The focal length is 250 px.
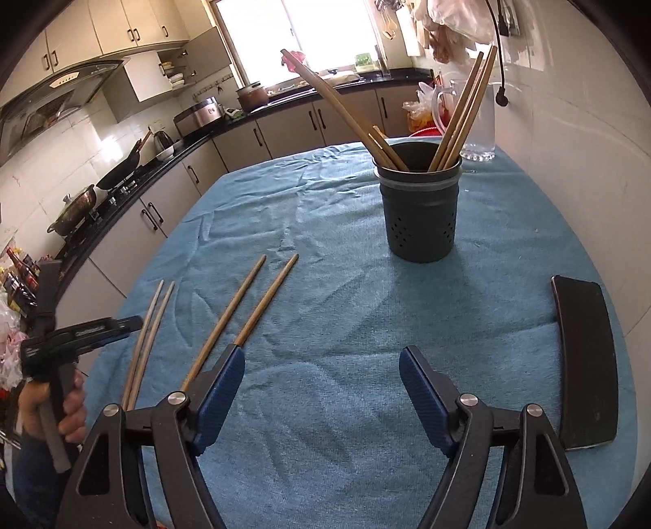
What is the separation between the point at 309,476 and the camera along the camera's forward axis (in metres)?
0.13

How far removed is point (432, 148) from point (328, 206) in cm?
17.6

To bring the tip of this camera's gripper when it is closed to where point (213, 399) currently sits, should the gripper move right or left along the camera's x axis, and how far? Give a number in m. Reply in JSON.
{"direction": "left", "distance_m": 0.039}

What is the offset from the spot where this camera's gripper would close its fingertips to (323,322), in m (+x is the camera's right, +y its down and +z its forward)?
(0.002, 0.000, 0.091)

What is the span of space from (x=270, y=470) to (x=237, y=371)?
10.5 centimetres

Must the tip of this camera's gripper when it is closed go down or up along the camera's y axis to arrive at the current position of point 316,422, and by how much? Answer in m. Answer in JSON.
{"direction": "down", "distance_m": 0.066}

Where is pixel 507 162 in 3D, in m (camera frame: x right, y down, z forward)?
(0.342, -0.218, 0.322)

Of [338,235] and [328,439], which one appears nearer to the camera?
[328,439]

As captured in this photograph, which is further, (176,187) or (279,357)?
(176,187)

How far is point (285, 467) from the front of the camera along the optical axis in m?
0.14

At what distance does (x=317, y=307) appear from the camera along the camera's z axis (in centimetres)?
23.4

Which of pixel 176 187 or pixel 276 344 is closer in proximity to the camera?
pixel 276 344

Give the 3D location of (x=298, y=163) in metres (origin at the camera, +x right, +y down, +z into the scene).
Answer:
(-0.048, -0.257, 0.501)

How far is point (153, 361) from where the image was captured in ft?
0.79

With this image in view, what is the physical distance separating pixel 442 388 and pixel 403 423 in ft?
0.29

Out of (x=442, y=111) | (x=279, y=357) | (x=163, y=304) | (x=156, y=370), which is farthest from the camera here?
(x=442, y=111)

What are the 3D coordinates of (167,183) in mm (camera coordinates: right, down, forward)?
(-801, -512, 1058)

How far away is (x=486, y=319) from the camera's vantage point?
17.4 centimetres

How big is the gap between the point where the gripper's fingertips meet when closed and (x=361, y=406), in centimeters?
6.8

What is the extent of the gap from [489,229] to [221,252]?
36.0 centimetres

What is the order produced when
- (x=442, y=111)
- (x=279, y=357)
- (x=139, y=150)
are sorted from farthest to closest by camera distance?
(x=139, y=150), (x=442, y=111), (x=279, y=357)

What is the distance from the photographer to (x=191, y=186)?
123.2 centimetres

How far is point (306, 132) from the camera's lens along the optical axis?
129.7cm

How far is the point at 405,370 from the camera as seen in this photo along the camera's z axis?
106 mm

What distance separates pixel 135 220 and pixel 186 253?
821 millimetres

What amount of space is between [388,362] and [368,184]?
280mm

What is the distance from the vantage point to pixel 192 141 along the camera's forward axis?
1.32 meters
